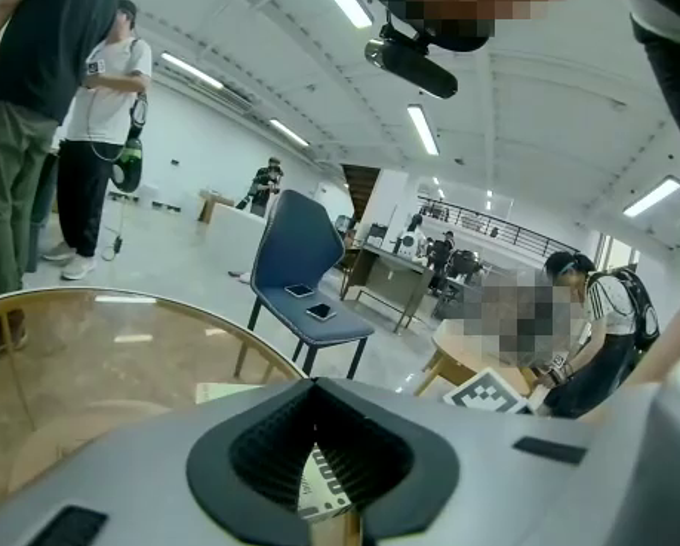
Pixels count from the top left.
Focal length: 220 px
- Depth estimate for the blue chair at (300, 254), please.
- 0.94 meters
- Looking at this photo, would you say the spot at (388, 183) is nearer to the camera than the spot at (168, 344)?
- nope
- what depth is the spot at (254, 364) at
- 0.41 meters
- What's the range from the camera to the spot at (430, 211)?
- 4.74 meters
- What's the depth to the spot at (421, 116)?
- 2.54 meters
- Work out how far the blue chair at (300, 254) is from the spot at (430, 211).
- 4.56 meters
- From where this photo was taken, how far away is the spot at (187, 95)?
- 3.17 meters
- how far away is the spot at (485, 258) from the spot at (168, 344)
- 5.49 meters
